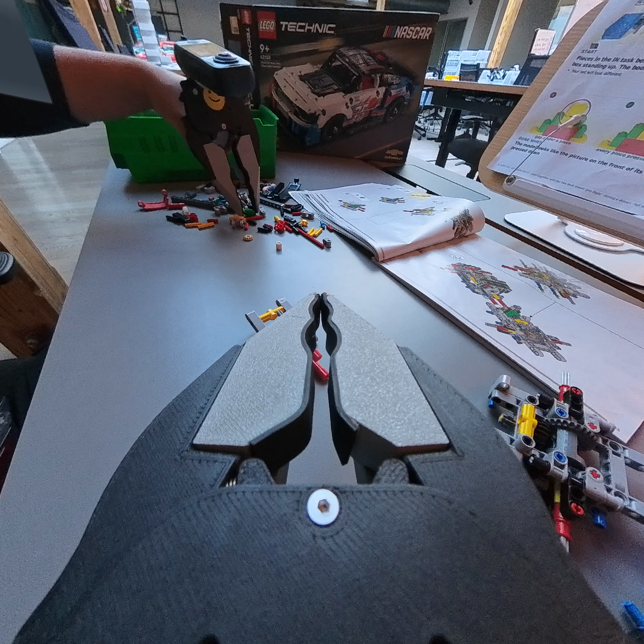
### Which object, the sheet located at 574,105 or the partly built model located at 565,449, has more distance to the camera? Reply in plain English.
It's the sheet.

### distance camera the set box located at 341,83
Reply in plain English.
About 62.6 centimetres from the camera.

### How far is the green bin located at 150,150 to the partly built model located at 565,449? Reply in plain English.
Looks like 65.8 centimetres.

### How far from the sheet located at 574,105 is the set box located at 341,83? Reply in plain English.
Somewhere around 48.1 centimetres.

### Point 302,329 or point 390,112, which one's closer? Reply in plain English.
It's point 302,329.

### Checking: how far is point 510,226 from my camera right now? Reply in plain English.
44.8 centimetres or so.

